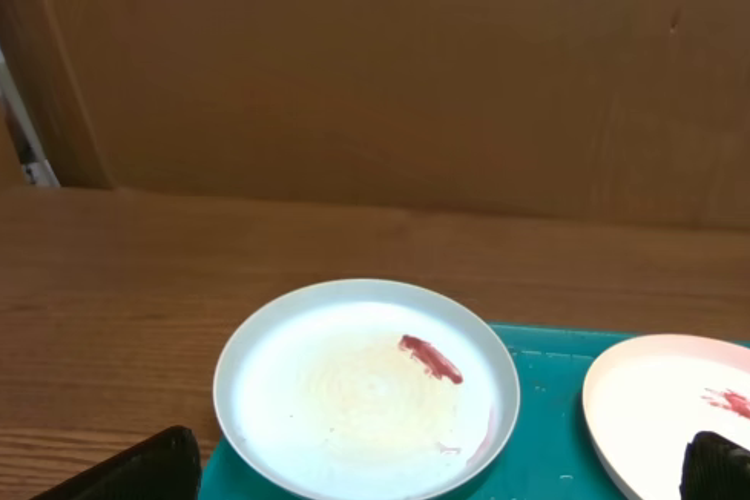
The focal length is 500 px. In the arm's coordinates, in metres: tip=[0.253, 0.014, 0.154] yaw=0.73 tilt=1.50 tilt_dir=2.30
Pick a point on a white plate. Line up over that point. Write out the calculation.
White plate: pixel (367, 378)
Where the gripper would land: below the picture
Error right in the picture ~ -0.039 m
Error up in the picture ~ 0.185 m
Picture right, in the arm's axes = (cos(yaw), sin(yaw)) = (cos(0.73), sin(0.73)) = (0.745, 0.667)
Picture up, in the arm's axes = (-sin(yaw), cos(yaw)) = (-0.667, 0.745)
Move = error right * picture right + error up * picture up = -0.039 * (0.745, 0.667) + 0.185 * (-0.667, 0.745) = (-0.152, 0.112) m
Target = tip + move = (0.253, 0.014) + (-0.152, 0.112) = (0.101, 0.126) m
Length of the move = sqrt((-0.152)**2 + 0.112**2) = 0.189 m
Already lined up (within 0.02 m)? 0.189 >= 0.02, so no
